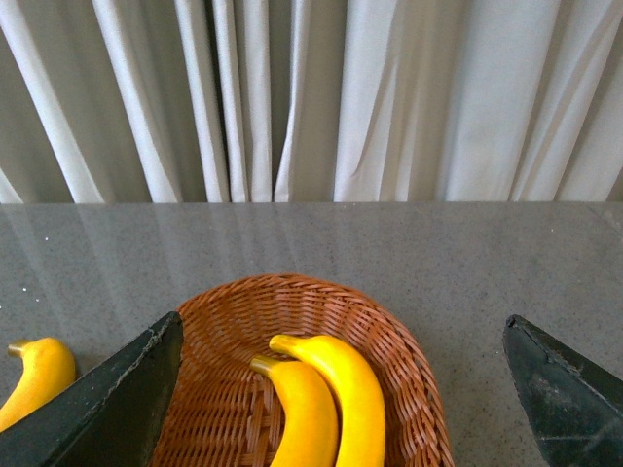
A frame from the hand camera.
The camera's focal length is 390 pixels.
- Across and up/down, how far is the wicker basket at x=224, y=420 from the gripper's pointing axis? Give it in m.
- Shift 0.080m to the left and 0.217m down.
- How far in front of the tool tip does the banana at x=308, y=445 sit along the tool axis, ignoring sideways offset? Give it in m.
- Looks like 0.074m.
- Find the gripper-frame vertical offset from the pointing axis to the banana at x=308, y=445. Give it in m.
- It's 0.173m down in the gripper's frame.
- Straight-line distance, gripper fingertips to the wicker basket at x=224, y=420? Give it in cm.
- The wicker basket at x=224, y=420 is 26.1cm away.
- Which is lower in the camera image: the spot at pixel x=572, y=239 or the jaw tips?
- In the camera image, the jaw tips appear lower than the spot at pixel x=572, y=239.
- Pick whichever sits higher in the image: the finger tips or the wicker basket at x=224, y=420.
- In the image, the finger tips appear higher than the wicker basket at x=224, y=420.
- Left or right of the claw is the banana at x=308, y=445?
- Left!
